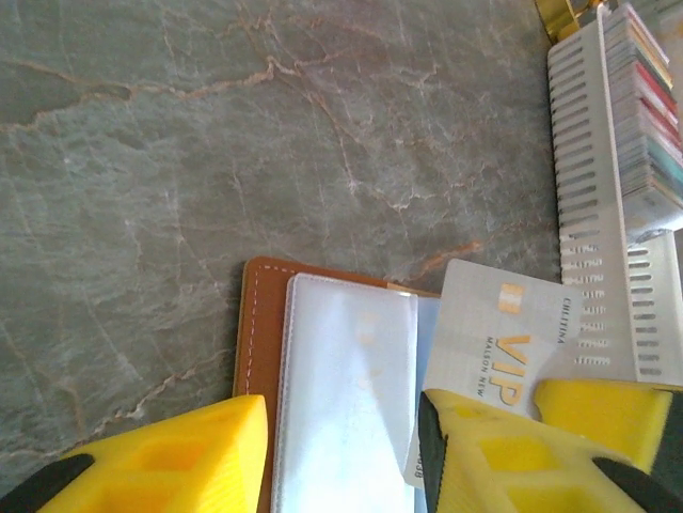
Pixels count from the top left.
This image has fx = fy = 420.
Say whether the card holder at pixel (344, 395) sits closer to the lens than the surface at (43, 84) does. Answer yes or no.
no
